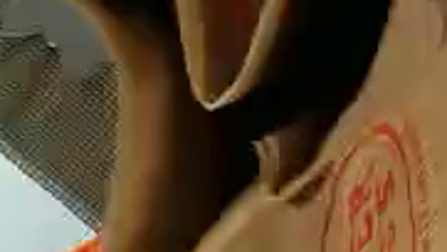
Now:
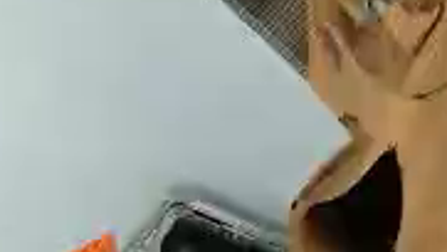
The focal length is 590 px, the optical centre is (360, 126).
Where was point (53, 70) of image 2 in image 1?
out of view
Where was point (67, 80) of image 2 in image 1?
[4, 197]
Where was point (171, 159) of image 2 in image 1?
out of view
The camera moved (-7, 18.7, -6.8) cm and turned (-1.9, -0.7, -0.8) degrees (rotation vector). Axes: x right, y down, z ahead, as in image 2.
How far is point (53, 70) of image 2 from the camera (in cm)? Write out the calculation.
Same point in image 1: out of view, so can't triangulate
Estimated depth: about 121.1 cm
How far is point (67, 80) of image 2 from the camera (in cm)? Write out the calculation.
Same point in image 1: (4, 197)
Lens distortion: small
Corrected for the turn = (4, 197) rotated by (1.9, 0.7, 0.8) degrees = (14, 172)
Disparity in y = 172 - 80 = 92 px
Pixels from centre = 172 - 126 = 46 px
Depth = (focal length * move down - pixels from centre * move ahead) / disparity = (590 * 18.7 - 46 * (-6.8)) / 92 = (11033 - (-312.8)) / 92 = 11345.8 / 92 = 123.3 cm
